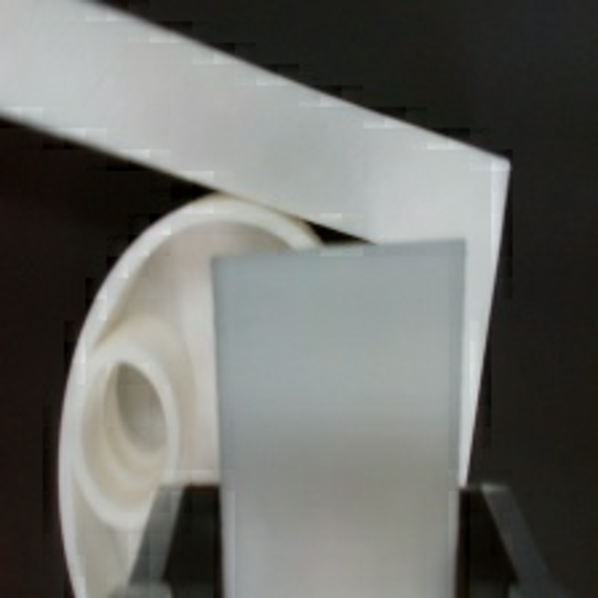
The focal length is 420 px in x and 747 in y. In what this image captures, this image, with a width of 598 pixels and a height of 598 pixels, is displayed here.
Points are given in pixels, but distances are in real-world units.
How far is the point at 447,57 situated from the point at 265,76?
2.74 inches

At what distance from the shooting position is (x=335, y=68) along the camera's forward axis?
14.6 centimetres

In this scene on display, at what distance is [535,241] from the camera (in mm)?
156

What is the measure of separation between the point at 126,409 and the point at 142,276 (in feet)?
0.097

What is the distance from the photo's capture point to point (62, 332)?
0.491 ft

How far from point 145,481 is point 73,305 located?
4.7cm

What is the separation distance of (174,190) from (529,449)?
0.471ft

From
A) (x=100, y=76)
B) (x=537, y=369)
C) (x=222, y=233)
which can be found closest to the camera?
(x=100, y=76)

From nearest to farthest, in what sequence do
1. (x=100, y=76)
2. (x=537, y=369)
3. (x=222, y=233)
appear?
(x=100, y=76) → (x=222, y=233) → (x=537, y=369)

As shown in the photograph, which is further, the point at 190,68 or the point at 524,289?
the point at 524,289

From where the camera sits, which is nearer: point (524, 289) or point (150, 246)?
point (150, 246)

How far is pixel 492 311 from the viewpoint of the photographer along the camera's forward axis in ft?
0.517

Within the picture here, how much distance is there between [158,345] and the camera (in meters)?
0.127

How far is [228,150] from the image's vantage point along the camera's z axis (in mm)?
117

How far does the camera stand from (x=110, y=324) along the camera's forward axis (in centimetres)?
12.5

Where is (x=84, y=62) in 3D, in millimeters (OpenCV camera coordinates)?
(-58, -35, 113)

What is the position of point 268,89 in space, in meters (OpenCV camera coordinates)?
(-0.010, -0.032, 0.116)

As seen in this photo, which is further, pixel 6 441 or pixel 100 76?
pixel 6 441

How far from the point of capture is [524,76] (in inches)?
5.89

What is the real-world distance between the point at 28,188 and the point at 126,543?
3.01 inches

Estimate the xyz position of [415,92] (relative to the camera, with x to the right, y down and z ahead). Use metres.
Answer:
(0.039, -0.040, 0.148)

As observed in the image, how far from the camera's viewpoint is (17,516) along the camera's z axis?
15.5 cm
